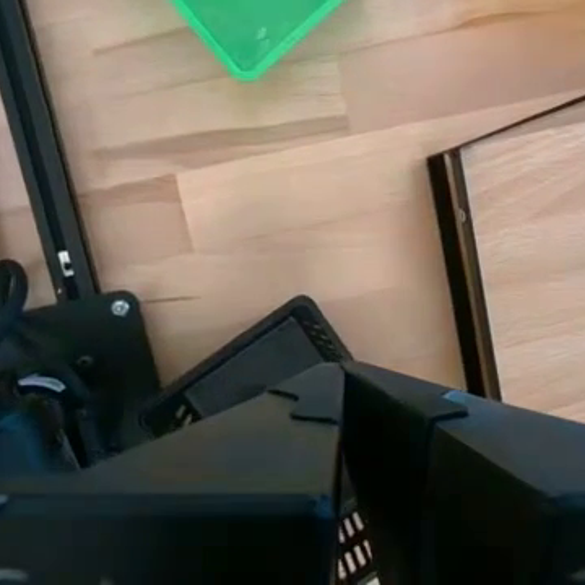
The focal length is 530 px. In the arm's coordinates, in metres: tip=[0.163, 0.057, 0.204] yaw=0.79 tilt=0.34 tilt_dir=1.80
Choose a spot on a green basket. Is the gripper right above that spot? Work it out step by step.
Green basket: pixel (252, 30)
Where the gripper would land: (235, 308)
Offset right in the image: about 0.007 m
Offset up in the image: about 0.153 m
Image right, in the arm's axes = (cos(yaw), sin(yaw)) = (cos(0.79), sin(0.79)) = (0.704, 0.710)
Image up, in the arm's axes = (-sin(yaw), cos(yaw)) = (-0.710, 0.704)
Move = offset right * image right + offset up * image up = 0.007 * (0.704, 0.710) + 0.153 * (-0.710, 0.704) = (-0.104, 0.113) m
Goal = tip + move = (0.163, 0.057) + (-0.104, 0.113) = (0.059, 0.170) m
Distance to move = sqrt((-0.104)^2 + 0.113^2) = 0.154 m
Lined up (within 0.02 m)? 0.154 >= 0.02, so no
